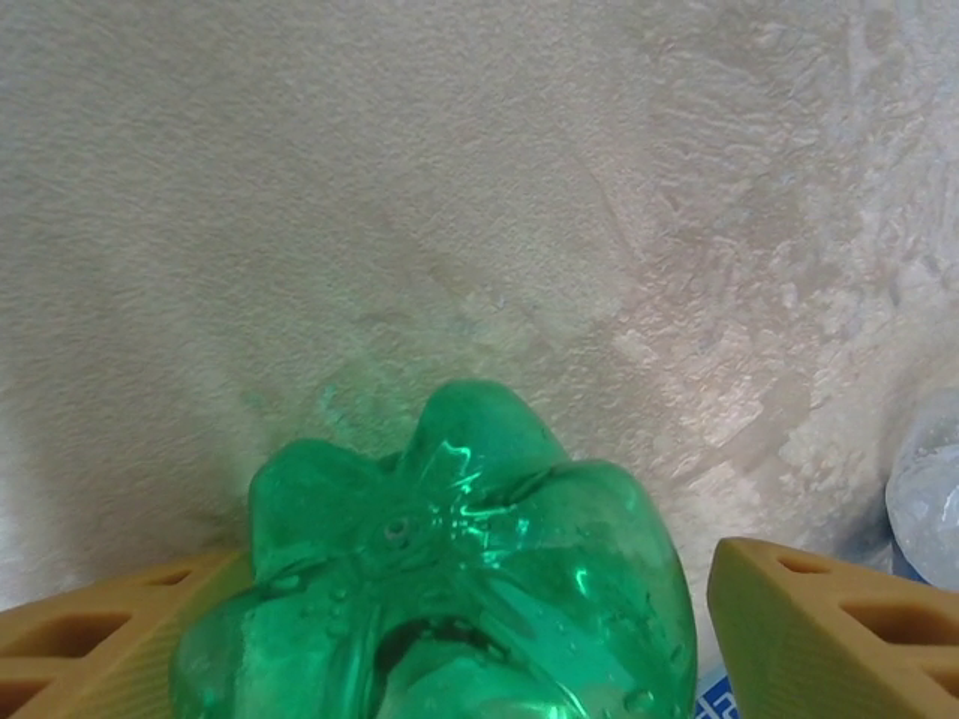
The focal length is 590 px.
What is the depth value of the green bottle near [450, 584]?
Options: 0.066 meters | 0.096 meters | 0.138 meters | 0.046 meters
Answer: 0.066 meters
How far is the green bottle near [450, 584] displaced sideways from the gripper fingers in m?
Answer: left 0.003 meters
